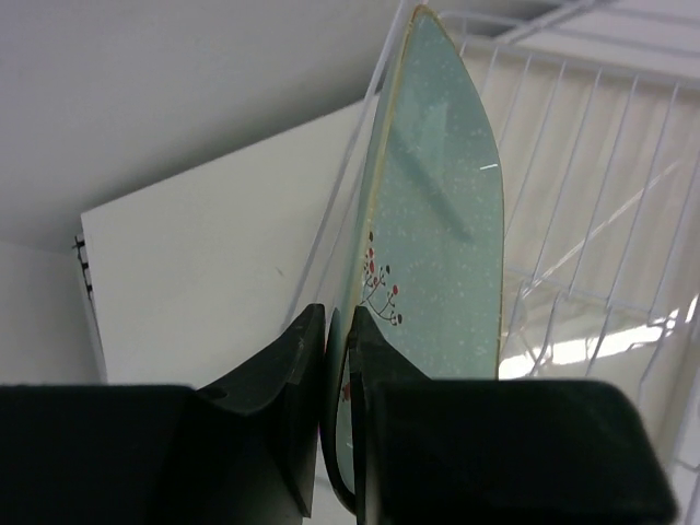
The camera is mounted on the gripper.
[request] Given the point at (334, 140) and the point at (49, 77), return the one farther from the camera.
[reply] The point at (334, 140)
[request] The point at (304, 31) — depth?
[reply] Approx. 37.8 cm
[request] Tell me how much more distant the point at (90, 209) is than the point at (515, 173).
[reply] Approx. 13.7 cm
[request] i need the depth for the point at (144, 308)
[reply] Approx. 48.0 cm
